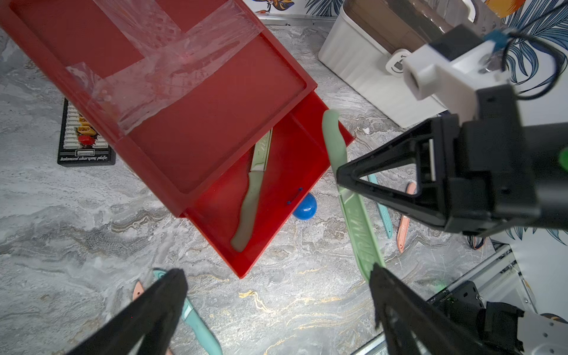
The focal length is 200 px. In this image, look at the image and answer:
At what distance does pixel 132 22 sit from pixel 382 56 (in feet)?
1.47

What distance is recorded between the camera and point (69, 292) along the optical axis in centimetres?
28.5

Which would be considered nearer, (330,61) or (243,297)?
(243,297)

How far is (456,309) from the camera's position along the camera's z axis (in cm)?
44.0

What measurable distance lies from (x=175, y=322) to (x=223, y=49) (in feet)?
0.67

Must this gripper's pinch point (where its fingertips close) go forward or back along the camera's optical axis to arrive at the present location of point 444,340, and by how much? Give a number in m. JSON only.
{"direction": "back", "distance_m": 0.035}

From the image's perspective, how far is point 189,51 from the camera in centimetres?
18.5

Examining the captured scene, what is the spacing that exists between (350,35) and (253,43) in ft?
1.06

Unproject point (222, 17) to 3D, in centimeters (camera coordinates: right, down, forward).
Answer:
(-5.9, -14.5, 20.4)

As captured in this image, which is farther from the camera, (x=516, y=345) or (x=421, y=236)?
(x=421, y=236)

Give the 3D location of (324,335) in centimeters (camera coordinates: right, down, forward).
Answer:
(8.3, 29.4, 37.3)

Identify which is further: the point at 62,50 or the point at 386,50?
the point at 386,50

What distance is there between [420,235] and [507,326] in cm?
18.5

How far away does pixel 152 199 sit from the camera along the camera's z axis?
34.0 centimetres

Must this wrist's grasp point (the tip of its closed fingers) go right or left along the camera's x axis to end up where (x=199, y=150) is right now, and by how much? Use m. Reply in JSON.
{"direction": "left", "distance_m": 0.068}

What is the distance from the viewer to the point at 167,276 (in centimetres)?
8.5

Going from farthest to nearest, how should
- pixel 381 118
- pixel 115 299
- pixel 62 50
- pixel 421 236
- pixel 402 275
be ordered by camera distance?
pixel 381 118 > pixel 421 236 > pixel 402 275 > pixel 115 299 > pixel 62 50

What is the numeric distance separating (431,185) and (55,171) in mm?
492

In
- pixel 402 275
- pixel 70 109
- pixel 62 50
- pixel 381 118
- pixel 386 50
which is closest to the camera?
pixel 62 50

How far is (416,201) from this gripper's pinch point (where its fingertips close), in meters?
0.12

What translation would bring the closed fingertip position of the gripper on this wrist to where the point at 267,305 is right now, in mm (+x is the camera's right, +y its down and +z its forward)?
(-22, 180, 261)

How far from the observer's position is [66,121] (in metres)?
0.33

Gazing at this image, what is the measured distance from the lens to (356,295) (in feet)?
1.34

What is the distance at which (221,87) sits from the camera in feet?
0.61

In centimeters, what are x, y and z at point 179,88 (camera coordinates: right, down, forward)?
(-8.8, -6.5, 17.4)

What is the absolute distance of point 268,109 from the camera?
19.6 cm

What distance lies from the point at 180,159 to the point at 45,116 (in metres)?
0.35
